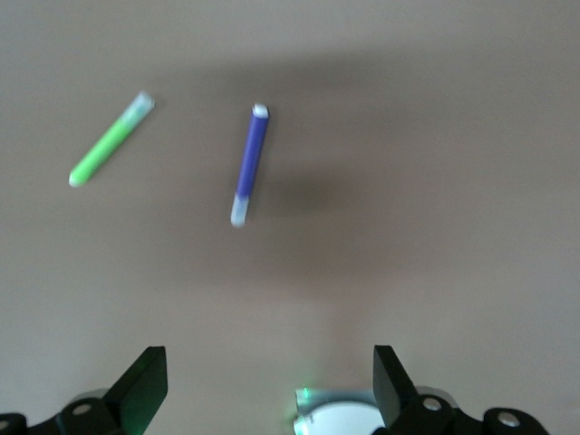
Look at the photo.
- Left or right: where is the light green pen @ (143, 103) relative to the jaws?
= left
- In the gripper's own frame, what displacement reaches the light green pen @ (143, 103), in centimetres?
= left by 13.1, up by 15.8, forward by 18.0
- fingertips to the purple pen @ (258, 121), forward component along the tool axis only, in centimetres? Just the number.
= 18.1
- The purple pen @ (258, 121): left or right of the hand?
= left
